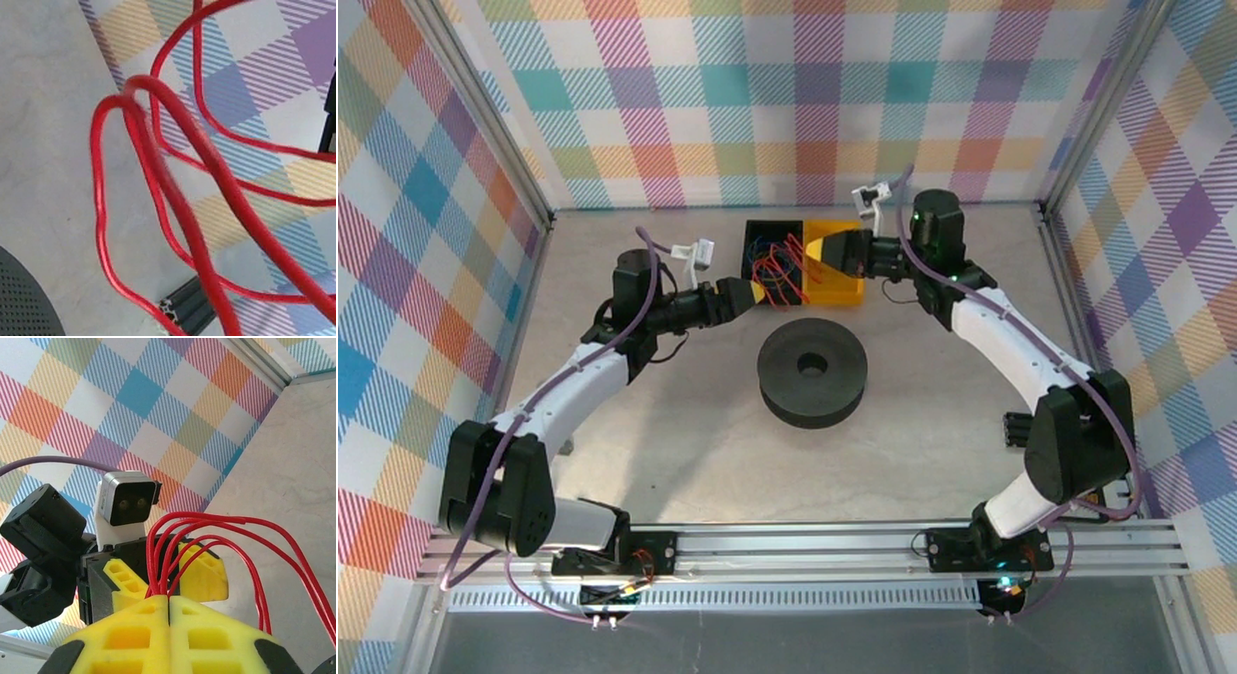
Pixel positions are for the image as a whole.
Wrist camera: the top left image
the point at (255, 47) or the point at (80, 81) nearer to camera Should be the point at (80, 81).
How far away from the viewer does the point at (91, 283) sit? The camera is 48.9 cm from the point at (91, 283).
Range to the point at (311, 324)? It's 77.6 cm away.
